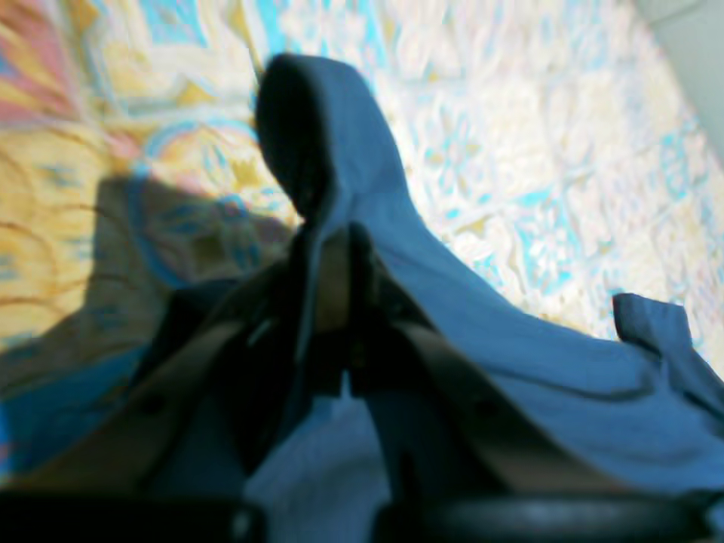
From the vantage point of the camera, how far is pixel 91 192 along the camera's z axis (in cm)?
15.1

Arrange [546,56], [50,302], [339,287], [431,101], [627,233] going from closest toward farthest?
[339,287] → [50,302] → [431,101] → [546,56] → [627,233]

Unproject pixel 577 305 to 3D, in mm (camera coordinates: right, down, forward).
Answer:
(186, 30, 372)

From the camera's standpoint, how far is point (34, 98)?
142 millimetres

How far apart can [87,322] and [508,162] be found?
0.996 feet

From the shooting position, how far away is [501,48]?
0.341 meters

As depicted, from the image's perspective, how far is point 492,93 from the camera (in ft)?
1.072

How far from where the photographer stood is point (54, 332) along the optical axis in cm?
13.9

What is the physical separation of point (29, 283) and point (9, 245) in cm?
1.5

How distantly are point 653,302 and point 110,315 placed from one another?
499 millimetres

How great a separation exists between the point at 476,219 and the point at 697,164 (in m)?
0.534

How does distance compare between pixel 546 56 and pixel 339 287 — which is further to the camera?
pixel 546 56

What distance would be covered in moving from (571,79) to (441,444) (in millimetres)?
446

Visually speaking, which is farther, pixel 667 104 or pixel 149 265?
pixel 667 104

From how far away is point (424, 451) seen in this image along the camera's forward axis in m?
0.073

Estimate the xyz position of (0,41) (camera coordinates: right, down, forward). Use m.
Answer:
(-0.132, -0.084, 0.138)

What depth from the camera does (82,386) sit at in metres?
0.142

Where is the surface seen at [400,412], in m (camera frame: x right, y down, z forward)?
(0.007, 0.028, 0.083)

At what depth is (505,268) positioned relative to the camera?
314 millimetres

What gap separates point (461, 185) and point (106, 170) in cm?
21.9

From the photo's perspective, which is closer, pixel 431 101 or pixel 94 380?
pixel 94 380

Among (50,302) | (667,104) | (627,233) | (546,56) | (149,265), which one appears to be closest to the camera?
(50,302)

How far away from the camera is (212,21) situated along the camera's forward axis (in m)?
0.190
